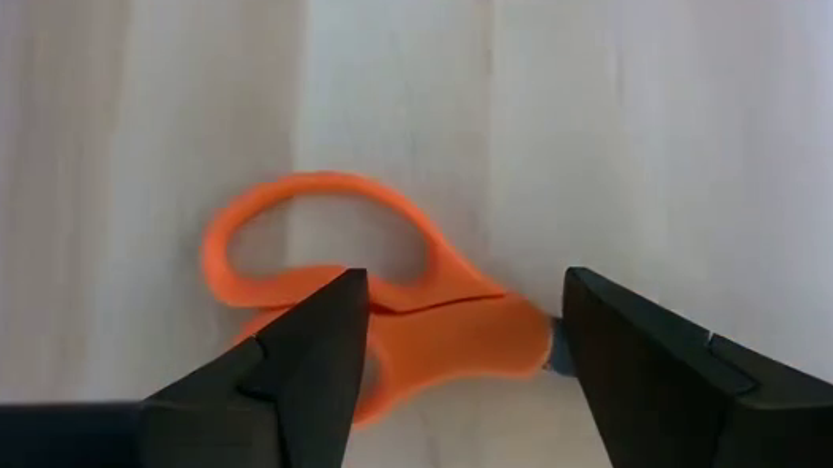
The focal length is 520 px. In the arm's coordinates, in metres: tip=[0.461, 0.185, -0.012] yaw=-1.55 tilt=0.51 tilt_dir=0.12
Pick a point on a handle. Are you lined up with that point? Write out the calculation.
Handle: at (449, 283)
Going straight down, the gripper lands at: (478, 299)
Gap right in the image ≈ -0.006 m
Gap up in the image ≈ 0.004 m
Image right, in the arm's axes = (cos(yaw), sin(yaw)) = (cos(-1.55), sin(-1.55)) = (0.021, -1.000)
Image up, in the arm's axes = (-sin(yaw), cos(yaw)) = (1.000, 0.021)
Move = gap right × image right + gap up × image up = -0.006 × (0.021, -1.000) + 0.004 × (1.000, 0.021) = (0.004, 0.006) m
Target = tip + move = (0.461, 0.185) + (0.004, 0.006) = (0.465, 0.191) m
Length of the move = √(0.004² + 0.006²) = 0.007 m
Lined up (within 0.02 m)? 0.007 < 0.02, so yes
